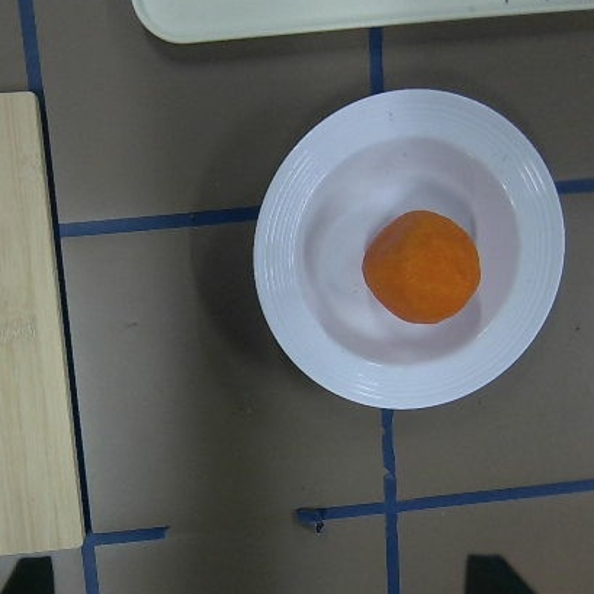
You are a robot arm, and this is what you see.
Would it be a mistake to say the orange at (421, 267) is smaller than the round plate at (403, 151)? no
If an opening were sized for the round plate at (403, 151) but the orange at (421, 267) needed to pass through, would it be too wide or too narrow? too wide
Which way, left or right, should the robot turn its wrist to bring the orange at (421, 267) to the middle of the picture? right
